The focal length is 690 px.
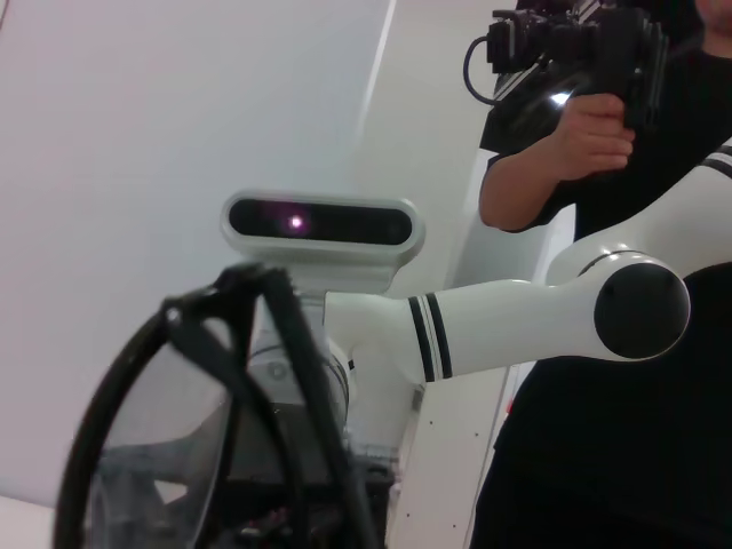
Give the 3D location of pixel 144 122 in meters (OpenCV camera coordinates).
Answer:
(-0.226, -0.164, 0.743)

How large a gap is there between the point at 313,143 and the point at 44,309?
33.0 centimetres

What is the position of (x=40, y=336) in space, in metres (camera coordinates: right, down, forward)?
(-0.323, 0.060, 0.715)

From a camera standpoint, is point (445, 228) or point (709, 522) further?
point (445, 228)

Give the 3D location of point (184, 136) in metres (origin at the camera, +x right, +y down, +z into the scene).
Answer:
(-0.185, -0.151, 0.747)

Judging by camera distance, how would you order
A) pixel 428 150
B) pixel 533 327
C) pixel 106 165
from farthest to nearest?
pixel 428 150
pixel 106 165
pixel 533 327

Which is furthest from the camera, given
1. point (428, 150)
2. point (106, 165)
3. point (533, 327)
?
point (428, 150)

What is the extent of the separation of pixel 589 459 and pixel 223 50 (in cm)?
65.9

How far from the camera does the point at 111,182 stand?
0.734m

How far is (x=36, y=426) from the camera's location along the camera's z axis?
2.332 feet

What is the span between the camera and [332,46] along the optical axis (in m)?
0.778

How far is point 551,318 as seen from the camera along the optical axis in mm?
488

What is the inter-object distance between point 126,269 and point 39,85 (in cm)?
21.3

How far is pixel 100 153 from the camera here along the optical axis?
0.735 metres

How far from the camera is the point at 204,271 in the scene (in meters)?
0.736

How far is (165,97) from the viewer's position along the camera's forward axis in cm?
74.8

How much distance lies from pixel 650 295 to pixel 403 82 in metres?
1.195

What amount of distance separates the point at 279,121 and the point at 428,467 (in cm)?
130.5

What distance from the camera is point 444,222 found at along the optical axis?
5.973ft

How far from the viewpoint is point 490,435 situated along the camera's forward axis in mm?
1865

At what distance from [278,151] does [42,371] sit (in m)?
0.333

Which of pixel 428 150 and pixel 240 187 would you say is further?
pixel 428 150
